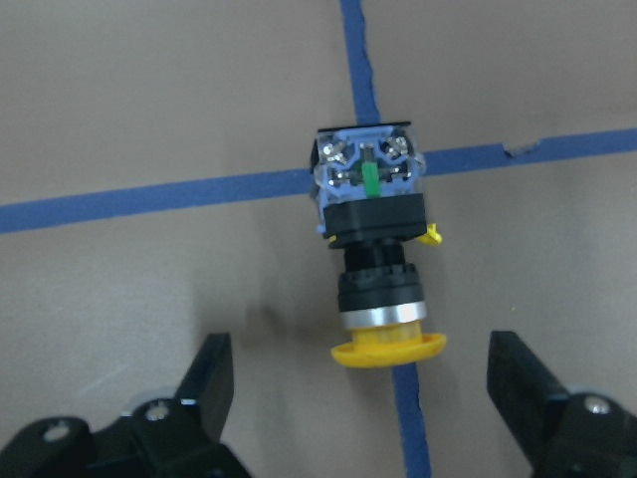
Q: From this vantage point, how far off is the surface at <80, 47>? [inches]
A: 6.8 inches
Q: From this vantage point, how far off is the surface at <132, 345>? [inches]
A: 6.6 inches
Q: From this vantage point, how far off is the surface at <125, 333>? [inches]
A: 6.6 inches
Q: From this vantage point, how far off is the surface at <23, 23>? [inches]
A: 6.7 inches
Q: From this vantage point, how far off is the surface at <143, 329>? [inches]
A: 6.6 inches
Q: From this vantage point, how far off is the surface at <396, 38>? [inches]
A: 7.4 inches
